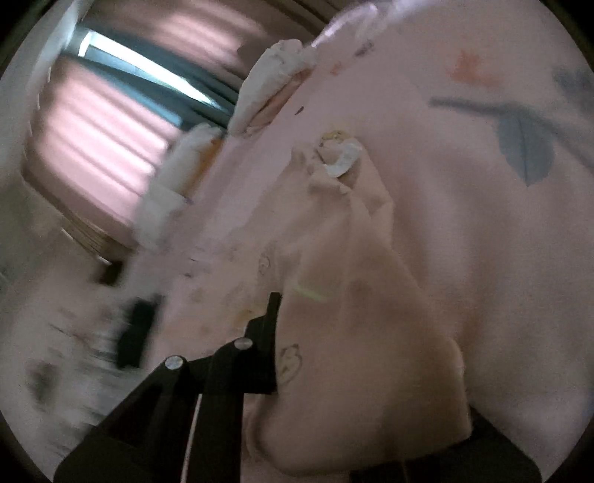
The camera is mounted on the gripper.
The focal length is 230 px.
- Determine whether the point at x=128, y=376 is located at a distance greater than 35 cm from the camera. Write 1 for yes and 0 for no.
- 1
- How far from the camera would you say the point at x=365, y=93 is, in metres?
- 0.199 m
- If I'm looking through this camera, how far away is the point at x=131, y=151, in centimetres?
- 108.6 cm
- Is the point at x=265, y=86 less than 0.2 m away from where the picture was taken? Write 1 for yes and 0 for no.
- 0
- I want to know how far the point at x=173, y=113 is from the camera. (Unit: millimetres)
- 1043 mm
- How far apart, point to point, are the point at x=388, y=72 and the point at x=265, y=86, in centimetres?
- 34.1 cm
